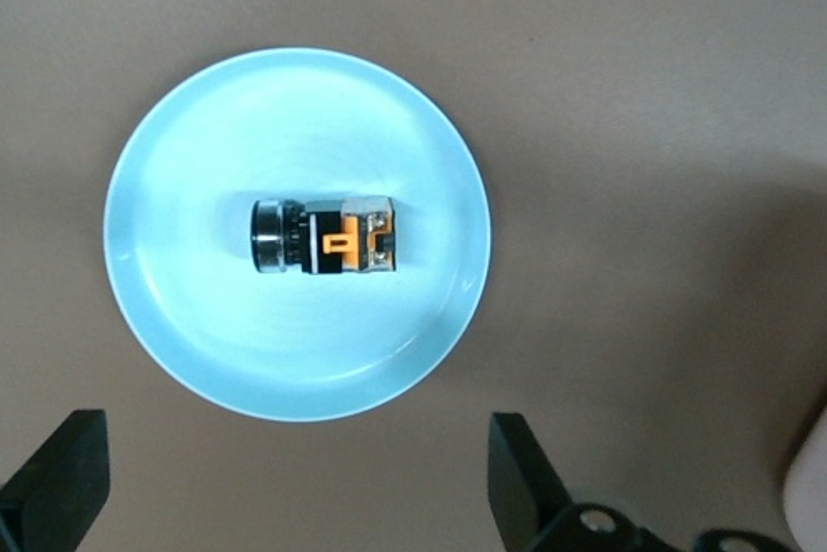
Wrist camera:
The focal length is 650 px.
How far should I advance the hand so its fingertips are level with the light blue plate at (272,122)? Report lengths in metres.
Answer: Approximately 0.158 metres
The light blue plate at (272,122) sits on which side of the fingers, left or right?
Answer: Left
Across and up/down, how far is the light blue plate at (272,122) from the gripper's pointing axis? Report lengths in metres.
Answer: 0.022 metres left and 0.088 metres up
